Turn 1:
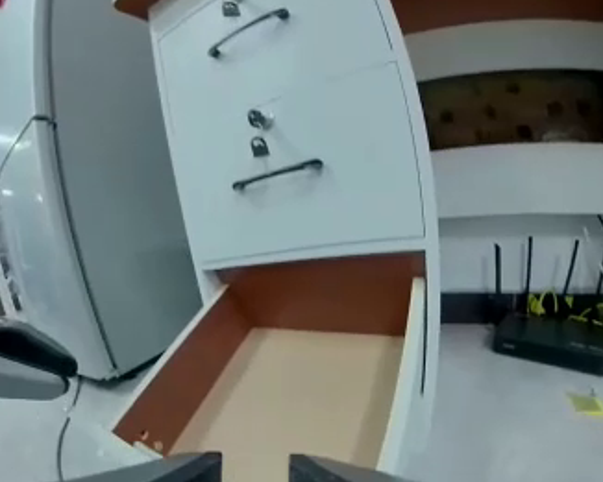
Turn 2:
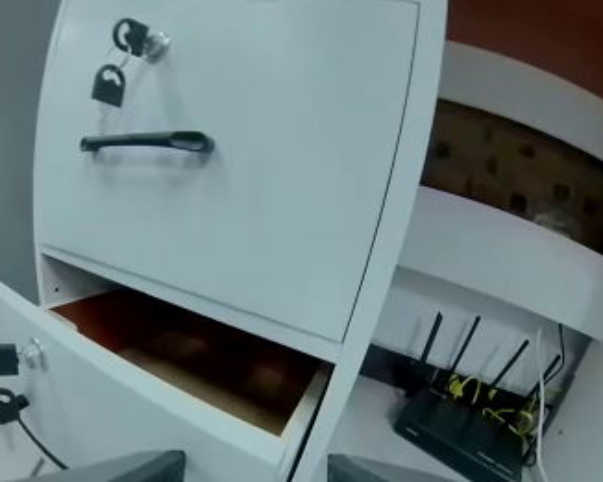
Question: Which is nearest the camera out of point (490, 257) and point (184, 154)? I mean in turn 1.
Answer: Point (184, 154).

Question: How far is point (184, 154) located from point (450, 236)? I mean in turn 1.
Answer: 0.630 m.

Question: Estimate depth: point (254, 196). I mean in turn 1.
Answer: 0.343 m.

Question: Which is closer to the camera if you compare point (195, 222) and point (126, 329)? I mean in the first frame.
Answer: Point (195, 222).

